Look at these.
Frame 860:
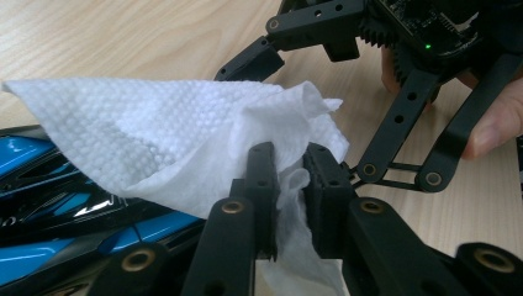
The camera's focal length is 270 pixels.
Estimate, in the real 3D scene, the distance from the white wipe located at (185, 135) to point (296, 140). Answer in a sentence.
The segment joining the white wipe located at (185, 135) and point (296, 140) has a length of 3.9 cm.
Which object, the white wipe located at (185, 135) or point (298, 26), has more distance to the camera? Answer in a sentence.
Out of the white wipe located at (185, 135) and point (298, 26), the one further from the camera is point (298, 26).
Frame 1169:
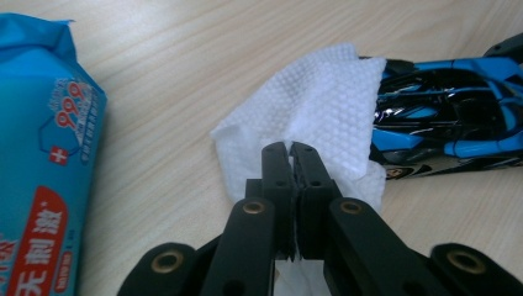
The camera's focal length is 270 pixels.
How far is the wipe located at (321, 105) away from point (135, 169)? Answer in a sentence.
Measured in 3D, the distance from the wipe located at (321, 105) to point (135, 169) is 9.6 cm.
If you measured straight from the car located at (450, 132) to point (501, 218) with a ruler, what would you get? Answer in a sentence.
From the car located at (450, 132) to point (501, 218) it is 5.9 cm.
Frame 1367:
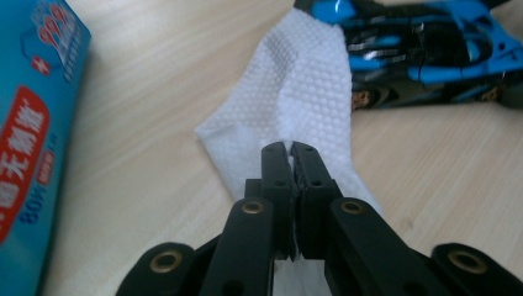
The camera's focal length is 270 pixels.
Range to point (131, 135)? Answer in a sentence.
Seen from the camera, point (131, 135) lies at a depth of 13.3 cm.
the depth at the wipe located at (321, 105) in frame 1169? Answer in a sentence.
The depth of the wipe located at (321, 105) in frame 1169 is 10.5 cm.
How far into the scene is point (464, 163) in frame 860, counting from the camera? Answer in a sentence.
The z-distance from the camera to point (464, 163) in frame 860 is 18.4 cm.
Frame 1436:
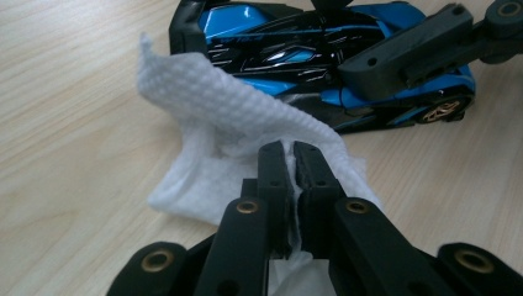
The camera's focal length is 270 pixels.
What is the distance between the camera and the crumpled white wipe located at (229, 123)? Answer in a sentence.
In this image, the depth of the crumpled white wipe located at (229, 123) is roughly 8.8 cm.
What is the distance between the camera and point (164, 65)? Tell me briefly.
Along the camera's viewing axis, point (164, 65) is 7.1 cm out.
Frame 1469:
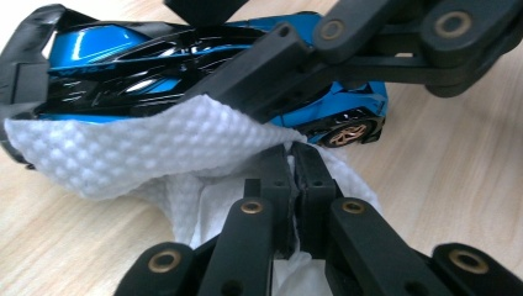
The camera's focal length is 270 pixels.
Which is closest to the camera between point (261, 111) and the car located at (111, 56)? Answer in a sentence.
Looking at point (261, 111) and the car located at (111, 56), the camera sits closer to point (261, 111).
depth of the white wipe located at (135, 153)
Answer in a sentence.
The depth at the white wipe located at (135, 153) is 6.4 cm.
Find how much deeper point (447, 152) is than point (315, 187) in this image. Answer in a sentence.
The additional distance from the camera to point (447, 152), beyond point (315, 187), is 6.7 cm.
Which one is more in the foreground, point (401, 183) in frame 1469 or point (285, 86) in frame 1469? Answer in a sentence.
When point (401, 183) in frame 1469 and point (285, 86) in frame 1469 are compared by distance to the camera, the closer is point (285, 86) in frame 1469.
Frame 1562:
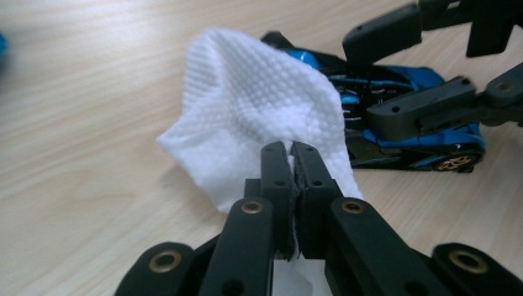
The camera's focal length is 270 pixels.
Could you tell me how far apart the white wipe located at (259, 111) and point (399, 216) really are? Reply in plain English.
Straight-line distance, the white wipe located at (259, 111) to point (399, 216): 9.4 cm.
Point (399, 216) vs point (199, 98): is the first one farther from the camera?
Yes.
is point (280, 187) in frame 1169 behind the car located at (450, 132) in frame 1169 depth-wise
No.
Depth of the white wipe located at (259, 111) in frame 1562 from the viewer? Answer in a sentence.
Along the camera's viewing axis, the white wipe located at (259, 111) in frame 1562 is 10.0 cm out.
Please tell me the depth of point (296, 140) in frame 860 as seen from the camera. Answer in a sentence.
The picture puts point (296, 140) in frame 860 at a depth of 9.4 cm.
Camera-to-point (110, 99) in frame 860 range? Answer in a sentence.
Seen from the camera, point (110, 99) in frame 860 lies at a depth of 8.8 cm.
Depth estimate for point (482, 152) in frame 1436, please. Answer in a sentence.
Measured from the camera, point (482, 152) in frame 1436 is 13.5 cm away.
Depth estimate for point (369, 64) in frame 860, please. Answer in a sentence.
In camera coordinates, point (369, 64) in frame 860 has a depth of 21.3 cm.
